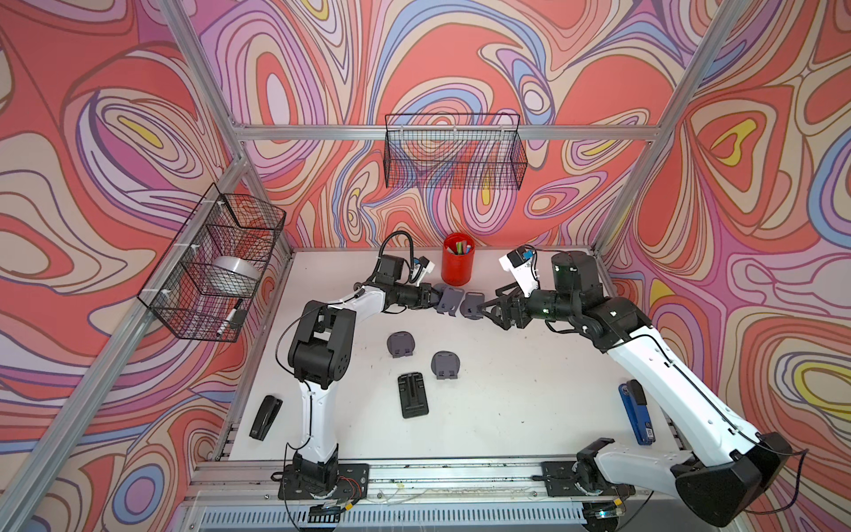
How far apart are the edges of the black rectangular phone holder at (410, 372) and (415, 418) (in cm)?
11.5
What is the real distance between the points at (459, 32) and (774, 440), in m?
0.927
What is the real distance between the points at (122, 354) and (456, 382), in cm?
71.6
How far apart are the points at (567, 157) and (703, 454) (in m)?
0.839
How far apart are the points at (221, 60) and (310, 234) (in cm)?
56.1
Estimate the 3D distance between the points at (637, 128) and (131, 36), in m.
1.193
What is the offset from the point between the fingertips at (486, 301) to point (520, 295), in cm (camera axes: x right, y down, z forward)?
5.0, -1.8, -9.0
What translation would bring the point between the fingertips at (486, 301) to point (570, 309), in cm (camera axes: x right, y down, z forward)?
12.3, 0.5, -13.7
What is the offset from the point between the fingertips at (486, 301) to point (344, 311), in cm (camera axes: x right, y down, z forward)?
-27.4, 0.9, -12.7
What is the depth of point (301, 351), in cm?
56.2
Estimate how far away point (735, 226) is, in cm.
69.9
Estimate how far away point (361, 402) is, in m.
0.871
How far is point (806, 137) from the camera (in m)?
0.572
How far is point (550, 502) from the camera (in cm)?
72.6
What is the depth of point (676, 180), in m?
0.853
